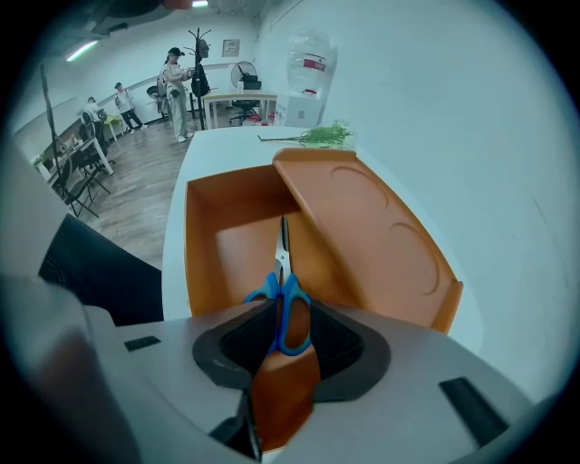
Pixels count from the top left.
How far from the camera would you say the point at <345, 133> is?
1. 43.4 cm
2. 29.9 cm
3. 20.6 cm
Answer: 2.
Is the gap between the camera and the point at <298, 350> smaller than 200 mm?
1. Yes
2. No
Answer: 1.
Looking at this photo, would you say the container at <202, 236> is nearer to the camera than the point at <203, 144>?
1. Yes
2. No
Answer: 1.
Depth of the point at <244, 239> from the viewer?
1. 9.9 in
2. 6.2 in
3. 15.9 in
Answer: 2.
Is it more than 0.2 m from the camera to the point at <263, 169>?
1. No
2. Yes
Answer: 1.
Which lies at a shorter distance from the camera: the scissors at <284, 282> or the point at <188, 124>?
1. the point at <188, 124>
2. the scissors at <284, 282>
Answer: 2.
